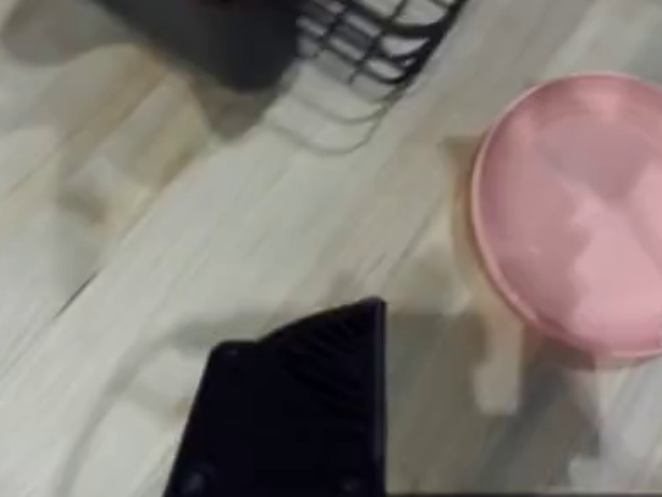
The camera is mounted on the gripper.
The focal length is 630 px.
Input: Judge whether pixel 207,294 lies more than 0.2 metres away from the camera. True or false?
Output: True.
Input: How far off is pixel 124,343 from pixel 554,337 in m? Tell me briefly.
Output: 0.241 metres
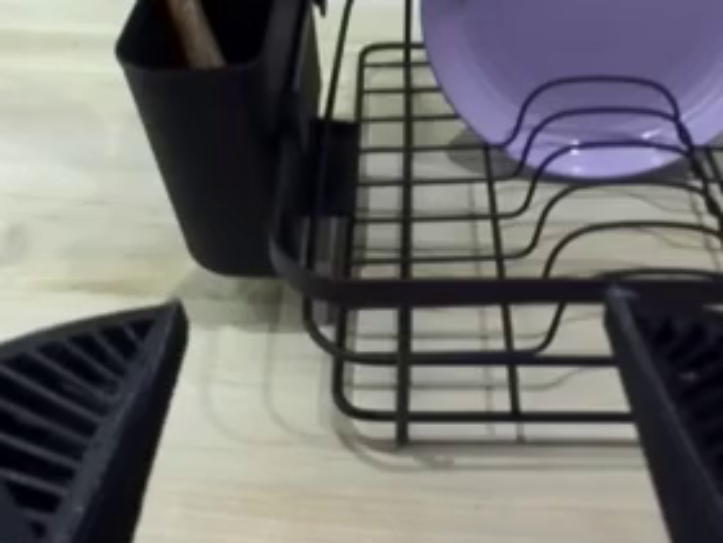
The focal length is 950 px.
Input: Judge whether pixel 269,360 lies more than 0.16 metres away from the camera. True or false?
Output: True.
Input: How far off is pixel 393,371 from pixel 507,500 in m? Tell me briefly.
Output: 0.070 metres
